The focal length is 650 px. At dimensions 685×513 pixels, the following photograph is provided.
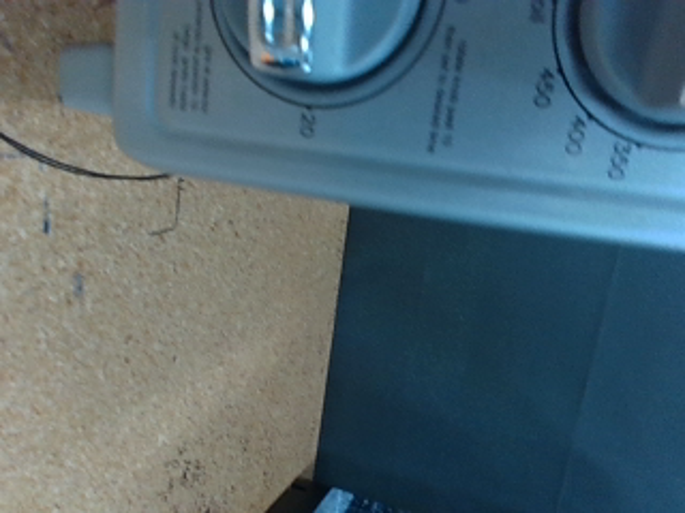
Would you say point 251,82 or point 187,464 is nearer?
point 251,82

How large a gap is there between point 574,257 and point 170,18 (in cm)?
37.6

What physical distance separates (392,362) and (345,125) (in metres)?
0.409

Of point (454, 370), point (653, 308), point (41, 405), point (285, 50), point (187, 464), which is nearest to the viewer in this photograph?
point (285, 50)

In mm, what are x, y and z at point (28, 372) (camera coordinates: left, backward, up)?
(111, -226, -41)

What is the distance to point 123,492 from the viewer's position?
0.295m

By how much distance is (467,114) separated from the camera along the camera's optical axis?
11.4 centimetres

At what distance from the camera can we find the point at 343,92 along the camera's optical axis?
11.8 cm

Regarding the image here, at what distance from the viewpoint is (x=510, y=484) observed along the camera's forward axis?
49.5 cm

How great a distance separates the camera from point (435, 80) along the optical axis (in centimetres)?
11.4

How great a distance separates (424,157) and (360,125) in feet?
0.043

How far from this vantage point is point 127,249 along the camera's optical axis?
10.32 inches

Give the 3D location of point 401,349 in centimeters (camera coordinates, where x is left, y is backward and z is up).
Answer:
(-3.8, -50.8, -7.4)

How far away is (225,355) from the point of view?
1.184 ft

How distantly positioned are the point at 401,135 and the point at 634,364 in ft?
1.273

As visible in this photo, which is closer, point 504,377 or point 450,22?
point 450,22

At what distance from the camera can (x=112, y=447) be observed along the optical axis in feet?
0.918

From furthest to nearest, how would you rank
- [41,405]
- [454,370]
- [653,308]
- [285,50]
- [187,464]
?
[454,370] → [653,308] → [187,464] → [41,405] → [285,50]

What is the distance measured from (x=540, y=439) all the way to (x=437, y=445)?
0.079 meters

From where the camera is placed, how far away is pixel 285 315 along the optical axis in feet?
1.408

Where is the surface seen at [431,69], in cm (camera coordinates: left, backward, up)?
(-1.4, -11.4, 3.2)

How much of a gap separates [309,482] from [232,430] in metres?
0.150

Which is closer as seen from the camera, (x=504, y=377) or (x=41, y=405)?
(x=41, y=405)
